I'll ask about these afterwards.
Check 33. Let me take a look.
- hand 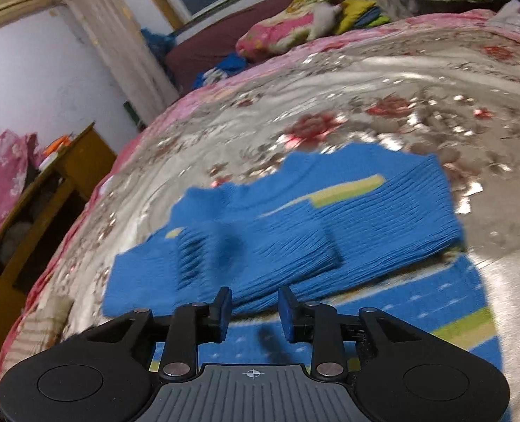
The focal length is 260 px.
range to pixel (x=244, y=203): 31 cm
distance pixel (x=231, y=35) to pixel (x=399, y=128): 189 cm
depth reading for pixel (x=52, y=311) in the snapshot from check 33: 33 cm
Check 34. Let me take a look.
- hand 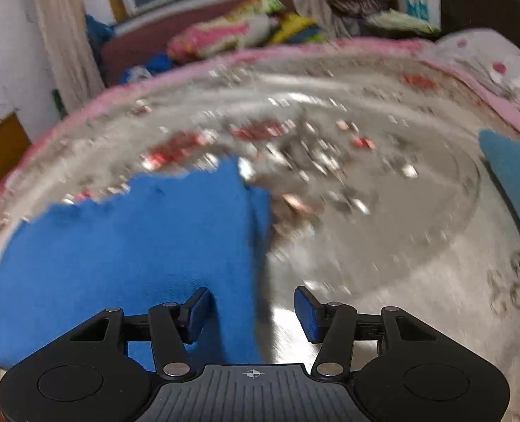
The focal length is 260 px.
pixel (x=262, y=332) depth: 16 cm
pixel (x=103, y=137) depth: 49 cm
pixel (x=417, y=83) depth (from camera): 48 cm
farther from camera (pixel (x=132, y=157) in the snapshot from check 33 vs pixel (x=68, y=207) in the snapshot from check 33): pixel (x=68, y=207) in the snapshot from check 33
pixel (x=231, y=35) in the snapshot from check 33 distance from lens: 167 cm
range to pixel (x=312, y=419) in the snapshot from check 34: 4 cm
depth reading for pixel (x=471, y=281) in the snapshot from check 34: 15 cm
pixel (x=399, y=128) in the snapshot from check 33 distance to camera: 29 cm
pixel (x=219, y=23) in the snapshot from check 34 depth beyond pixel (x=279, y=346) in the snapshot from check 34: 123 cm
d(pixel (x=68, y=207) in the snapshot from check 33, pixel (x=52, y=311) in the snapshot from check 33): 99 cm
